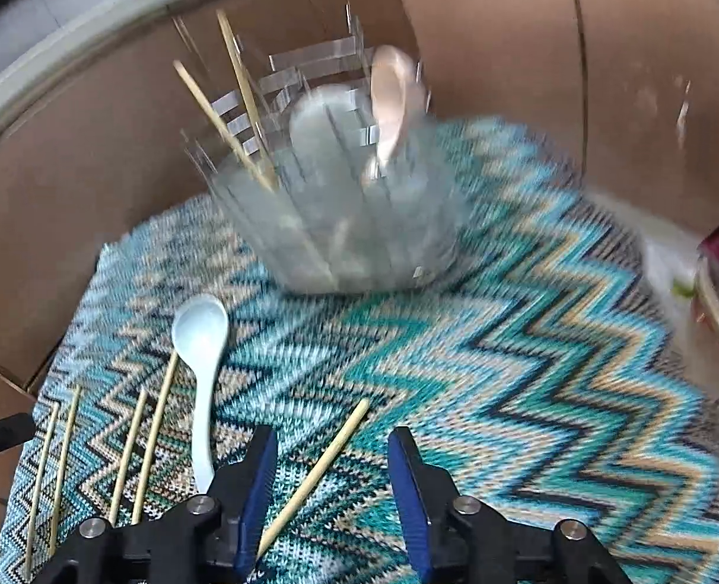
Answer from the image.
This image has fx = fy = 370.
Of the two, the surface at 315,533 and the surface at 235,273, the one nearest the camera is the surface at 315,533.
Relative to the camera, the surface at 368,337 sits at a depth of 221 millimeters.
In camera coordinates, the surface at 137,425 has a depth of 224 millimeters.
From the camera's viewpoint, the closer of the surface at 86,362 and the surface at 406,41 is the surface at 86,362.
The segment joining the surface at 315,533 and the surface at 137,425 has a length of 165 millimeters.
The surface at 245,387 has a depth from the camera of 223 millimeters.
